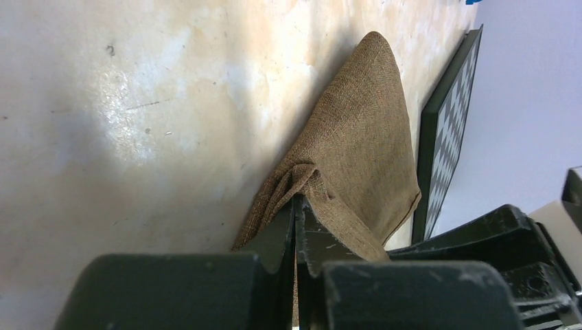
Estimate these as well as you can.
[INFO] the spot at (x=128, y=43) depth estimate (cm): 7.7
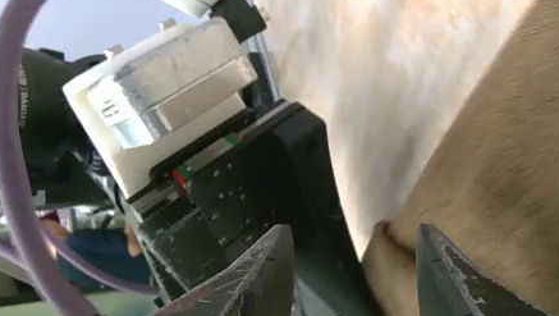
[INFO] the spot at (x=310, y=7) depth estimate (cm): 37.2
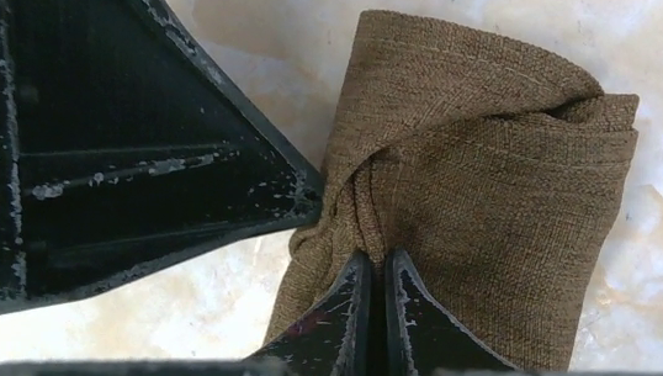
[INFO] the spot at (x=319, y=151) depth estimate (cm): 16.5
